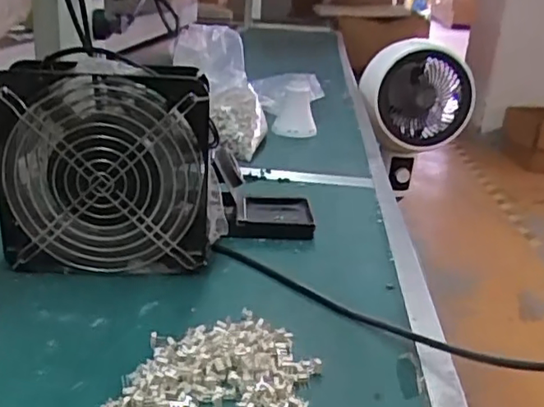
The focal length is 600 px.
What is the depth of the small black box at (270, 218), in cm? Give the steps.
Edges: (226, 217), (313, 219)
Actual size ≈ 8.1 cm
Apparent size = √((313 − 226)² + (219 − 217)²) = 87 px
Depth = focal length × actual size ÷ apparent size = 600 × 8.1 ÷ 87 = 55.9 cm
